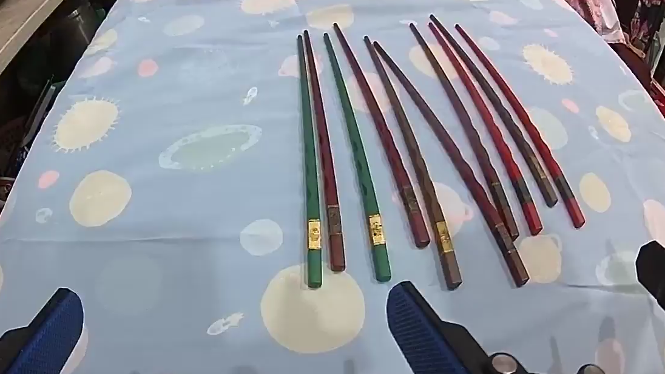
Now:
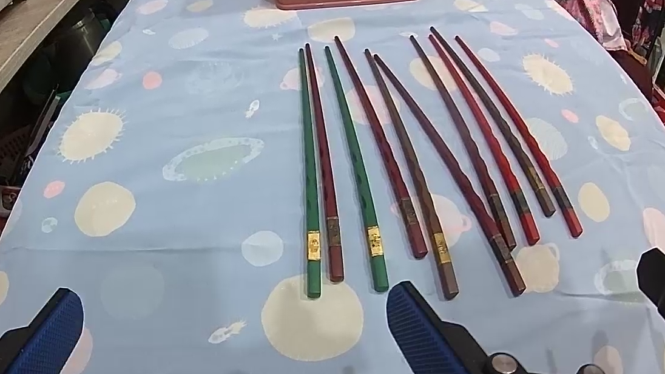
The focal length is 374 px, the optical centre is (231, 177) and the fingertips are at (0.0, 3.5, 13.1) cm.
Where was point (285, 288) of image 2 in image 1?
[285, 278]
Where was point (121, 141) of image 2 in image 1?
[116, 130]
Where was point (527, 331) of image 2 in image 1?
[531, 322]
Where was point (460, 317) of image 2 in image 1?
[462, 312]
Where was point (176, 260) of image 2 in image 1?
[173, 250]
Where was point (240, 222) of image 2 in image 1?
[238, 211]
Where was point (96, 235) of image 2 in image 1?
[91, 226]
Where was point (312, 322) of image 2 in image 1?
[312, 313]
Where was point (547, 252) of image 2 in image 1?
[549, 242]
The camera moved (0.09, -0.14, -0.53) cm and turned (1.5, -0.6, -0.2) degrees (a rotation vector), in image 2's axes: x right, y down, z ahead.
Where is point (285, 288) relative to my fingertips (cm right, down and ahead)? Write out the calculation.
Same point in image 1: (285, 278)
Lens distortion: small
With the camera's turn undone = (285, 278) rotated by (-1.5, 0.6, 0.2) degrees = (289, 289)
Shift in x = 289 - 285 = 4 px, too small to triangulate
Depth ≈ 20.1 cm
Right of the camera ≈ 3.0 cm
Down from the camera ≈ 6.2 cm
From the fingertips = (right, down, depth) - fingertips = (3.0, 6.2, 20.1) - (0.0, 3.5, 13.1) = (3.0, 2.7, 7.0) cm
Between the fingers? no
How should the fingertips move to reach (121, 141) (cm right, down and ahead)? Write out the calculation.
Same point in image 1: (116, 130)
Lens distortion: small
With the camera's turn undone = (116, 130) rotated by (-1.5, 0.6, 0.2) degrees = (121, 140)
Shift in y = 140 - 141 = -1 px, too small to triangulate
Depth ≈ 30.5 cm
Right of the camera ≈ -9.3 cm
Down from the camera ≈ -3.0 cm
From the fingertips = (right, down, depth) - fingertips = (-9.3, -3.0, 30.5) - (0.0, 3.5, 13.1) = (-9.3, -6.5, 17.4) cm
Between the fingers? no
